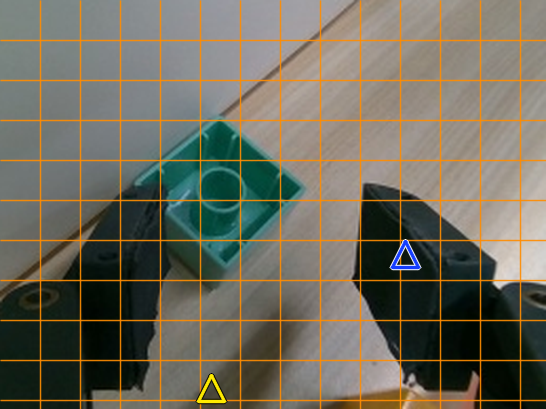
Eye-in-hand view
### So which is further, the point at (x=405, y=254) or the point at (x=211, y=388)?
the point at (x=211, y=388)

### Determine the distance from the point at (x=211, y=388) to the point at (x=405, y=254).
roughly 7 centimeters

